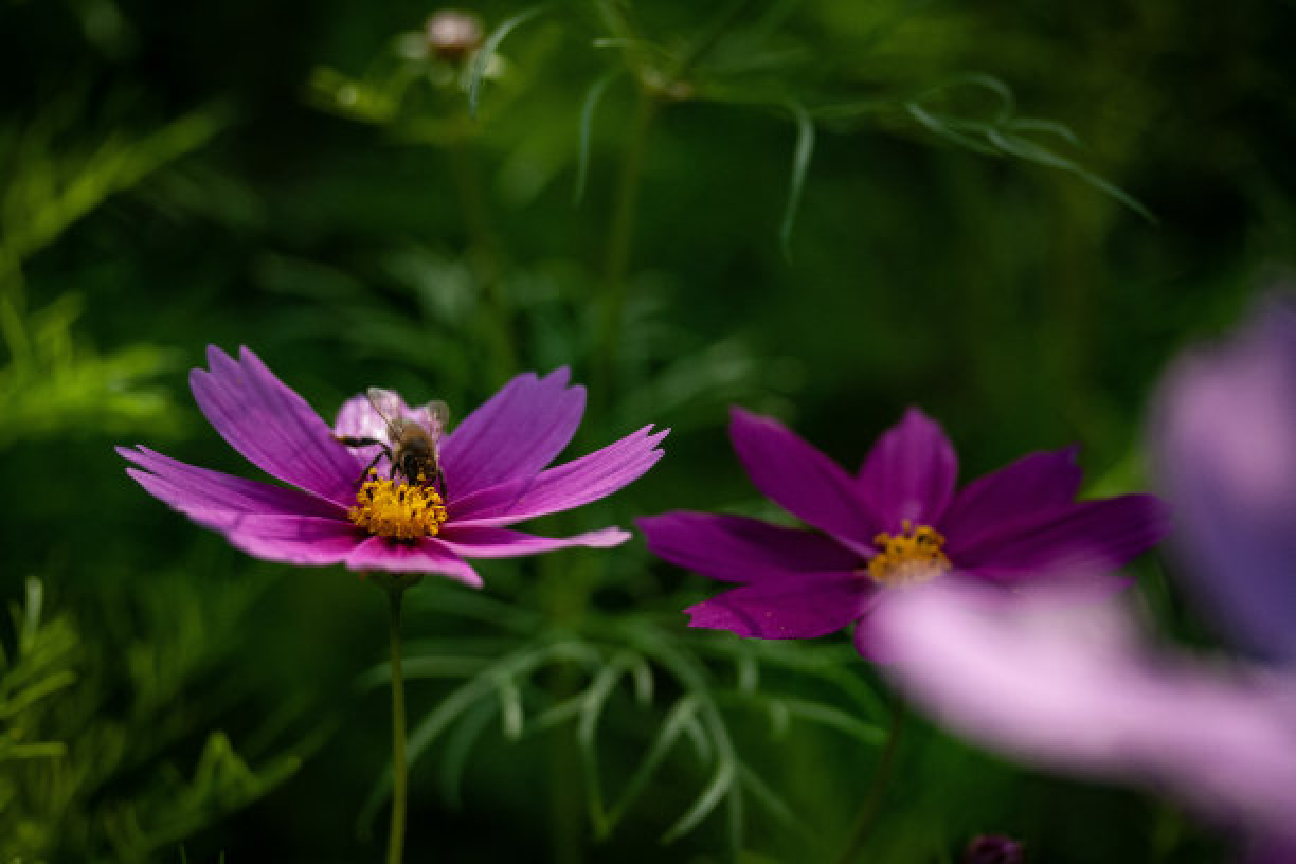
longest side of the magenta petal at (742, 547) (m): 0.031
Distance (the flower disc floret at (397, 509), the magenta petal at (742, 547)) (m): 0.049
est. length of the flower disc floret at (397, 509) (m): 0.012
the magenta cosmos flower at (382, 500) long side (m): 0.069
